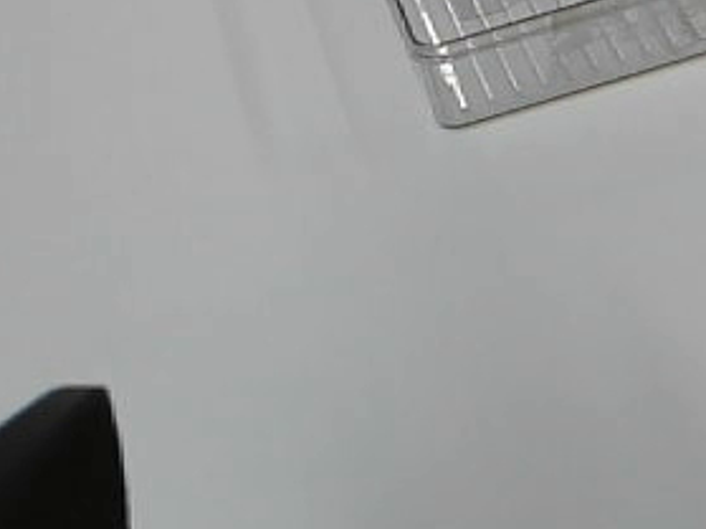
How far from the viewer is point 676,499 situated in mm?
372

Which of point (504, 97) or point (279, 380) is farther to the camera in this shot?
point (504, 97)

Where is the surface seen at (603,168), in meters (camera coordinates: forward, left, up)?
(0.448, -0.091, 0.035)

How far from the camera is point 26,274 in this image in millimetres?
462

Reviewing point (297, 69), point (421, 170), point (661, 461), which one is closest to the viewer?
point (661, 461)

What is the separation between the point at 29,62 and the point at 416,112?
0.164m

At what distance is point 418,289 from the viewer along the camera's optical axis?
431 mm

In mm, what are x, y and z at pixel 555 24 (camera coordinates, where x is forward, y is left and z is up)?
(434, -71, 85)

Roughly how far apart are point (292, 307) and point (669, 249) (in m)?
0.131

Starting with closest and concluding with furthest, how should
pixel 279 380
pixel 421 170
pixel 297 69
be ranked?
pixel 279 380 → pixel 421 170 → pixel 297 69

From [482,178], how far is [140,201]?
12.6 cm

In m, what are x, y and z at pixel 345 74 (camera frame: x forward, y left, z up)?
(0.496, 0.003, 0.075)

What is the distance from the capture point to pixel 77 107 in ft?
1.665

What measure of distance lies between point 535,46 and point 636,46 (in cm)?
4.2

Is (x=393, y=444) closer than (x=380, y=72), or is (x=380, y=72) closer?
(x=393, y=444)

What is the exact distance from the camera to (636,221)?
1.420 feet

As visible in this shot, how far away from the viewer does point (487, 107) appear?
1.533 ft

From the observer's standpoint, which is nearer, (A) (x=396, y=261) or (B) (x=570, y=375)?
(B) (x=570, y=375)

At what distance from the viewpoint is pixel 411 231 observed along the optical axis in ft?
1.462

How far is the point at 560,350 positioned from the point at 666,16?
13.8cm

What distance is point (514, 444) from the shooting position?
39.2cm

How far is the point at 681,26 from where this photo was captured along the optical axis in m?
0.458

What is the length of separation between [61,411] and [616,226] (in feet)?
1.115
